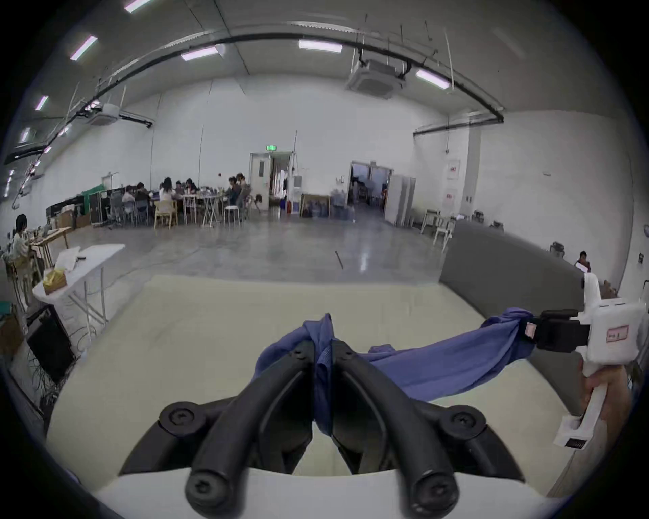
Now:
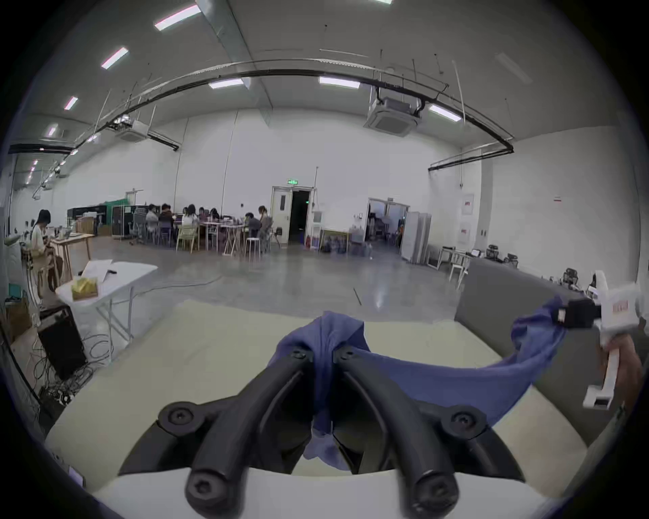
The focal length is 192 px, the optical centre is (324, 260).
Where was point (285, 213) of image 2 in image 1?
[264, 179]
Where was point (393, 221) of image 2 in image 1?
[377, 185]
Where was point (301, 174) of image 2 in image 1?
[280, 139]
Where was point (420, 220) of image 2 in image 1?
[404, 185]
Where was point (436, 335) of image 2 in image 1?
[421, 298]
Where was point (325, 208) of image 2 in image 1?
[305, 172]
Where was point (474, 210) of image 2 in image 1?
[459, 176]
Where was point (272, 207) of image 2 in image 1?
[251, 174]
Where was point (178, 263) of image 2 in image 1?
[157, 240]
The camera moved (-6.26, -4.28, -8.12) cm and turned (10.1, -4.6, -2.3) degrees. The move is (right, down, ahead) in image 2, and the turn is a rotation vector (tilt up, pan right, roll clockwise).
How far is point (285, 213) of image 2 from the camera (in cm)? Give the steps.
Match in image 1: (264, 179)
Lens distortion: too large to triangulate
Estimated depth ≈ 682.6 cm
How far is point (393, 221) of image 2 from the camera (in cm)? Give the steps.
Match in image 1: (377, 185)
Lens distortion: small
With the camera's turn undone = (377, 185) rotated by (-10.1, 4.6, 2.3) degrees = (393, 223)
Disparity in y = 223 - 221 = 2 px, too small to triangulate
Estimated depth ≈ 781.2 cm
